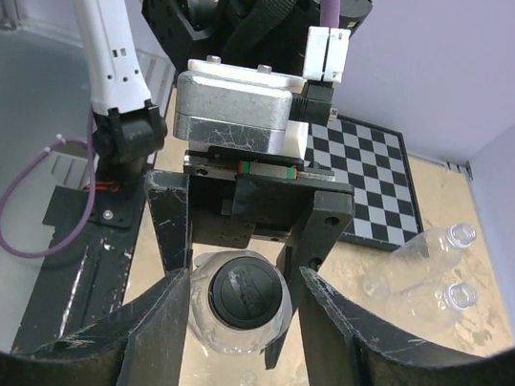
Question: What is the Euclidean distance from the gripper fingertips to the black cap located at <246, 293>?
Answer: Roughly 0.7 cm

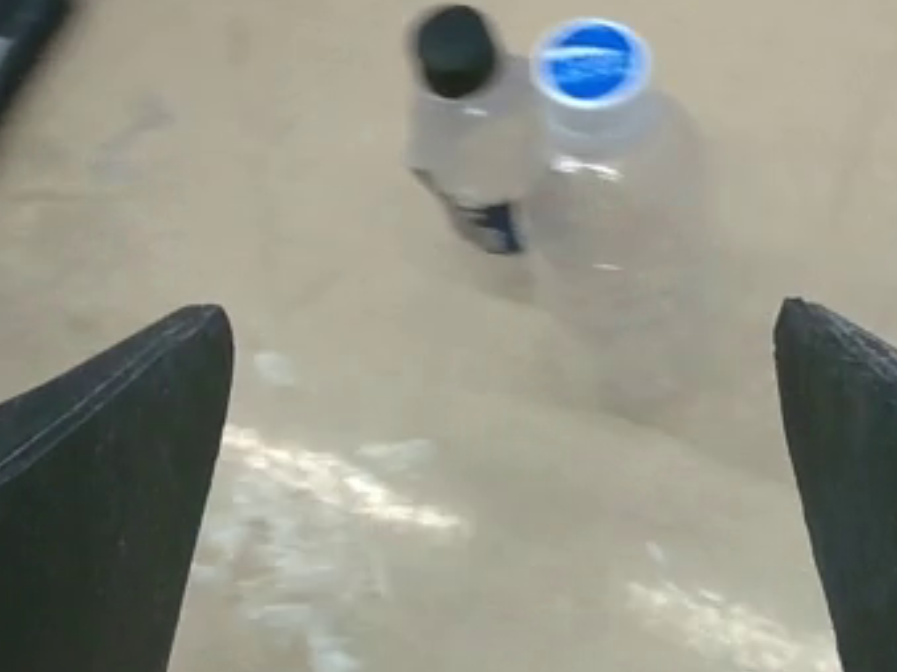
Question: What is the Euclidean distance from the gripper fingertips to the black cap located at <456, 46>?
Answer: Roughly 21.7 cm

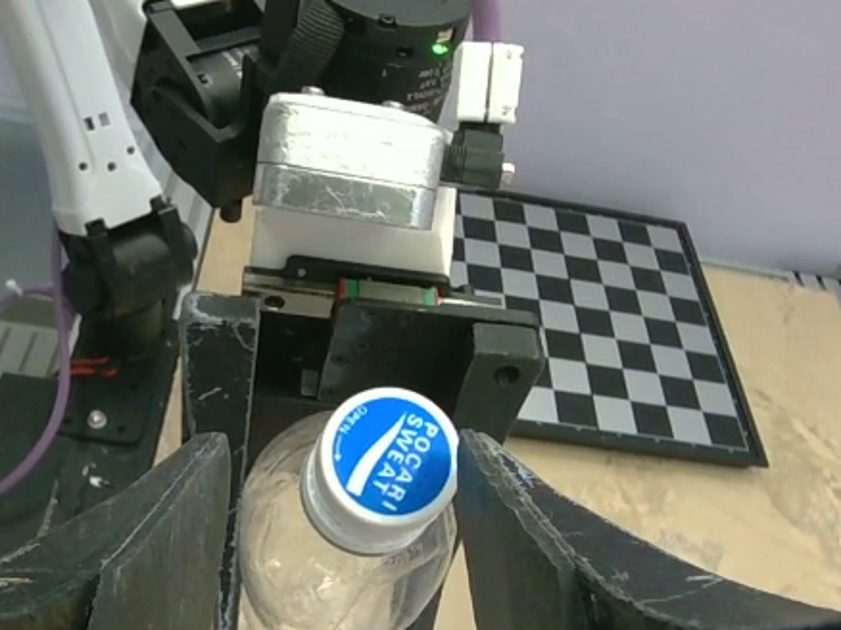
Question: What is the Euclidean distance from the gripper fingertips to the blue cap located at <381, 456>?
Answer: Roughly 0.8 cm

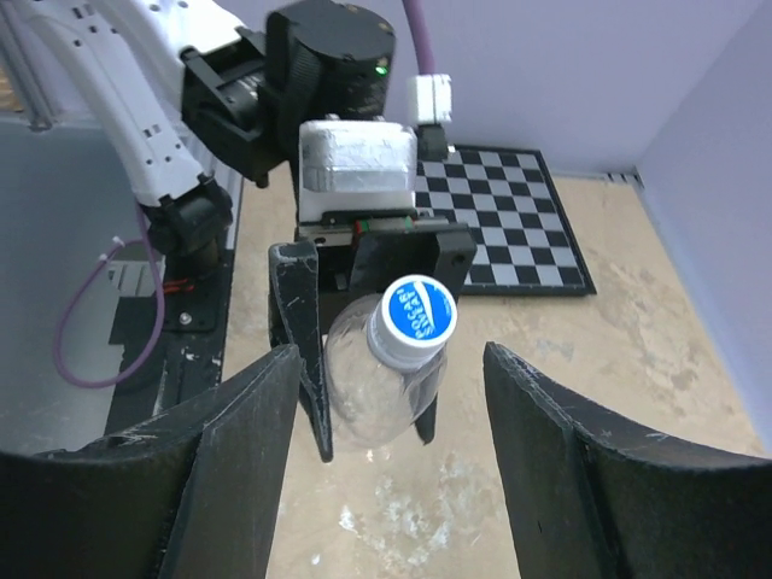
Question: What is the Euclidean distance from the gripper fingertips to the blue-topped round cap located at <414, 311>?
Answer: Roughly 3.1 cm

